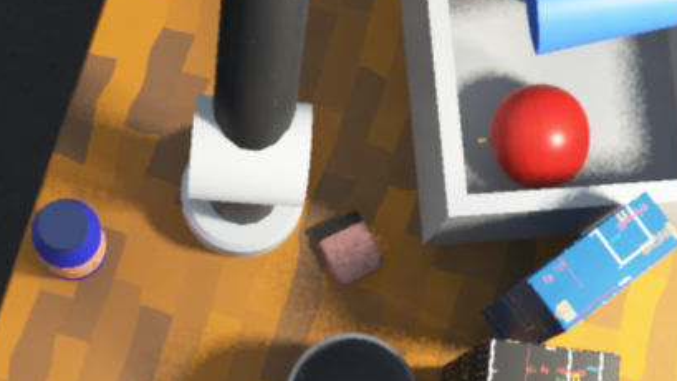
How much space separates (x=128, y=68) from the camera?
1.187 m

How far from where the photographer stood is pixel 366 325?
116.8 centimetres

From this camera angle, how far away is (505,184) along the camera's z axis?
3.907ft

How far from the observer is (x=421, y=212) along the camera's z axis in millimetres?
1181

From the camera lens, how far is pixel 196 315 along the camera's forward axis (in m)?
1.160

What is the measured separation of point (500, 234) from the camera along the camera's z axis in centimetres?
115.9

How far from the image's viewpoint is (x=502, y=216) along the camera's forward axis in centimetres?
108.1

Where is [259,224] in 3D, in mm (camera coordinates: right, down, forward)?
(-52, 22, 1139)

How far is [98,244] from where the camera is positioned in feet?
3.588

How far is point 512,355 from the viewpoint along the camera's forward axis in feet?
3.213
